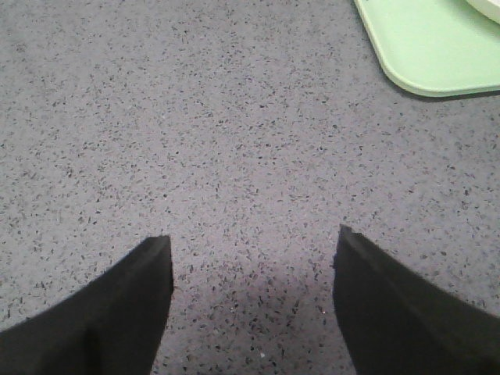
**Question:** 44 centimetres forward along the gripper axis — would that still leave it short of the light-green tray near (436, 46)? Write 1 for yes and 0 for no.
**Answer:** 0

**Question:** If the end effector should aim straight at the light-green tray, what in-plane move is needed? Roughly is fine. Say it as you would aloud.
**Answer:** fifteen centimetres to the right / six centimetres up

